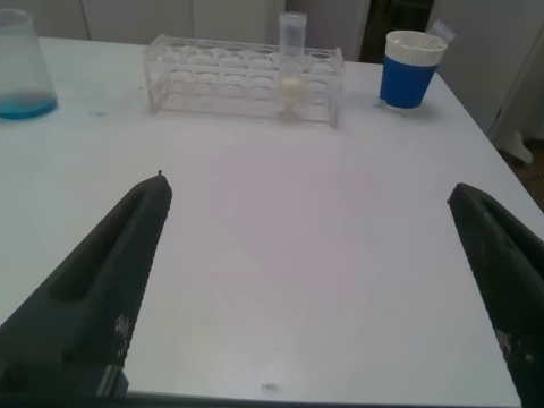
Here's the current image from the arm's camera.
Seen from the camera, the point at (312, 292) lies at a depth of 27cm.
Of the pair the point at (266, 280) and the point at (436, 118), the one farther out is the point at (436, 118).
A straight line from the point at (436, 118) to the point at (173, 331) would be 44cm long.
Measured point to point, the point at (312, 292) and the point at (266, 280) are 4cm apart.
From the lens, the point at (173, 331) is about 25cm away.
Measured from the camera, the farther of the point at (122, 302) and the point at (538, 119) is the point at (538, 119).
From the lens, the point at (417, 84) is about 48cm away.
